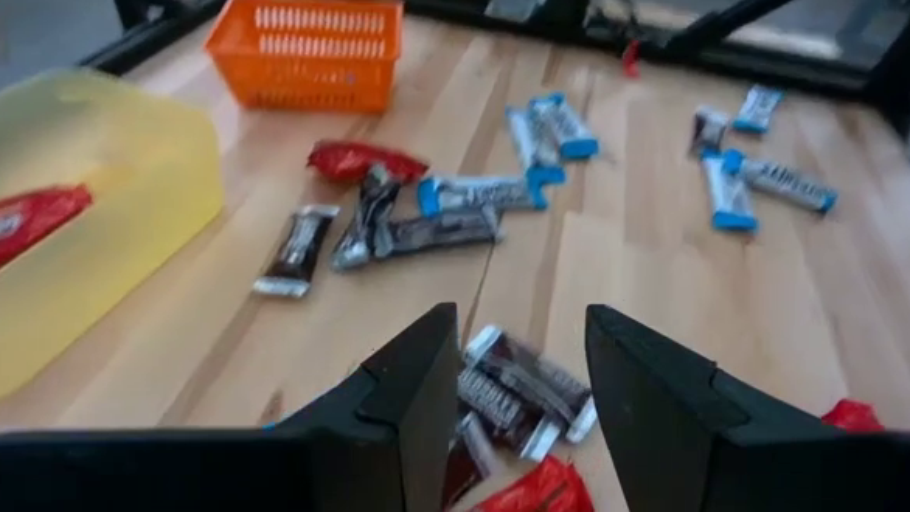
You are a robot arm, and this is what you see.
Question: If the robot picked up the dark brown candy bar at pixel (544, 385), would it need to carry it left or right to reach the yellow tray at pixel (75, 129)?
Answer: left

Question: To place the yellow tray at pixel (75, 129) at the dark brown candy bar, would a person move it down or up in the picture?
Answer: down

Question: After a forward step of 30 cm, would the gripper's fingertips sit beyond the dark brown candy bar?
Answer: yes

